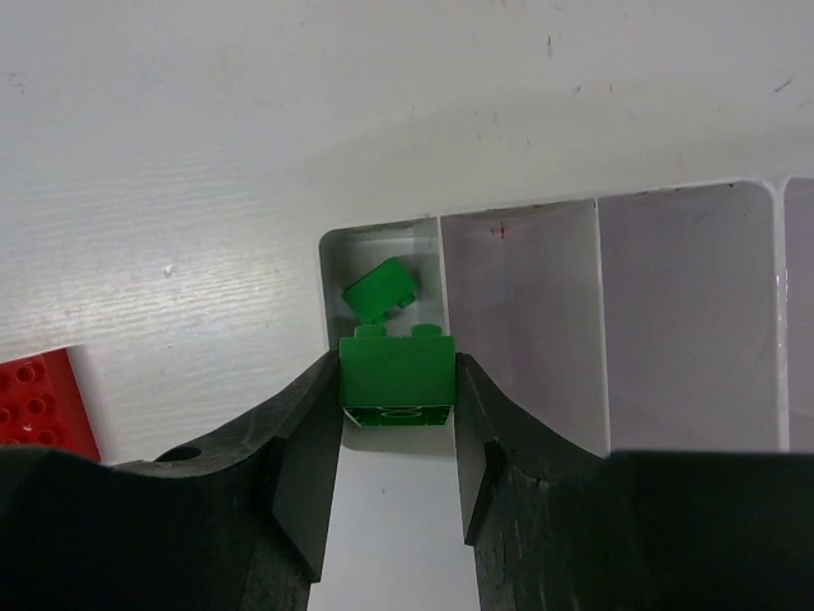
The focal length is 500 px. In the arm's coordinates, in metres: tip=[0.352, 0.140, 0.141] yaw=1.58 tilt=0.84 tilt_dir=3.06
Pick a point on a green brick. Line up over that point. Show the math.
Green brick: at (396, 376)
Spot straight below the gripper: (398, 366)
Error right in the image: about -0.001 m
Error up in the image: about -0.001 m
Image right, in the arm's axes = (cos(yaw), sin(yaw)) = (cos(1.58), sin(1.58)) = (-0.009, 1.000)
Image up, in the arm's axes = (-sin(yaw), cos(yaw)) = (-1.000, -0.009)
Move = error right * image right + error up * image up = -0.001 * (-0.009, 1.000) + (-0.001) * (-1.000, -0.009) = (0.001, -0.001) m
Target = tip + move = (0.352, 0.140) + (0.001, -0.001) = (0.353, 0.139) m
Length of the move = sqrt(0.001^2 + (-0.001)^2) = 0.001 m
Already lined up (within 0.02 m)? 0.001 < 0.02, so yes
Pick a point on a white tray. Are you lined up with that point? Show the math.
White tray: at (598, 318)
Spot straight below the gripper: (398, 366)
Error right in the image: about 0.068 m
Error up in the image: about 0.013 m
Image right, in the arm's axes = (cos(yaw), sin(yaw)) = (cos(1.58), sin(1.58)) = (-0.009, 1.000)
Image up, in the arm's axes = (-sin(yaw), cos(yaw)) = (-1.000, -0.009)
Move = error right * image right + error up * image up = 0.068 * (-0.009, 1.000) + 0.013 * (-1.000, -0.009) = (-0.014, 0.068) m
Target = tip + move = (0.352, 0.140) + (-0.014, 0.068) = (0.338, 0.208) m
Length of the move = sqrt((-0.014)^2 + 0.068^2) = 0.069 m
Lined up (within 0.02 m)? 0.069 >= 0.02, so no
